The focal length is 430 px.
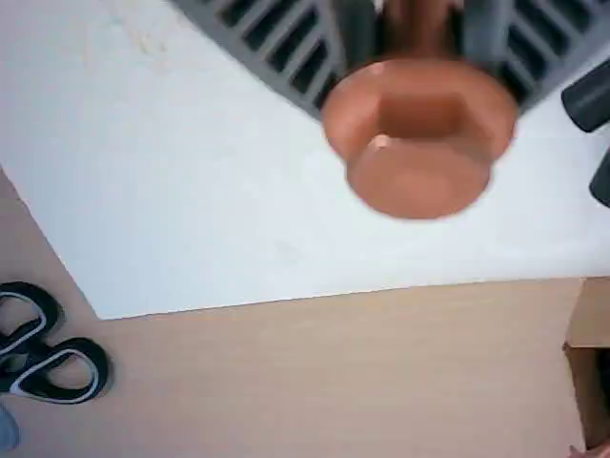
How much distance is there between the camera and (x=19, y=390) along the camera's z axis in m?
0.24

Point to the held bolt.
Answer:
(415, 134)

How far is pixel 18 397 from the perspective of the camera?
23.9cm
